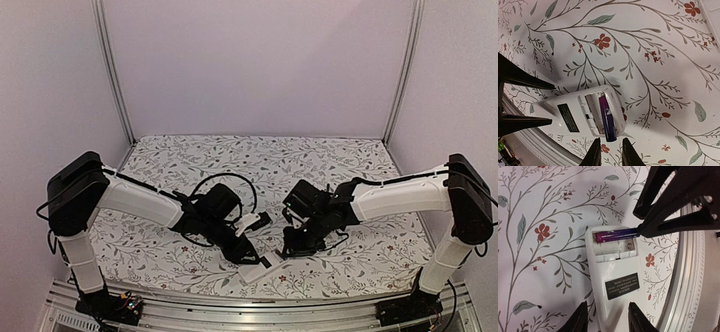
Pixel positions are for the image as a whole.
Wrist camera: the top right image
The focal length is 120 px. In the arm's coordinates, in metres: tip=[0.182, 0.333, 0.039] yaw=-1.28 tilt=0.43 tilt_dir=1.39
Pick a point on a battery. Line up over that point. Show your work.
Battery: at (608, 119)
Going straight down, the gripper lands at: (616, 133)
Gap right in the picture ≈ -0.007 m
Gap up in the picture ≈ 0.016 m
Picture right, in the arm's axes = (cos(yaw), sin(yaw)) = (cos(-1.28), sin(-1.28)) = (0.287, -0.958)
Picture up, in the arm's axes = (-sin(yaw), cos(yaw)) = (0.958, 0.287)
Move = gap right × picture right + gap up × picture up = -0.007 × (0.287, -0.958) + 0.016 × (0.958, 0.287) = (0.013, 0.011) m
Goal = tip + move = (0.182, 0.333) + (0.013, 0.011) = (0.195, 0.344) m
Length of the move = √(0.013² + 0.011²) = 0.017 m
Lined up before moving (within 0.02 m)? 0.017 < 0.02, so yes
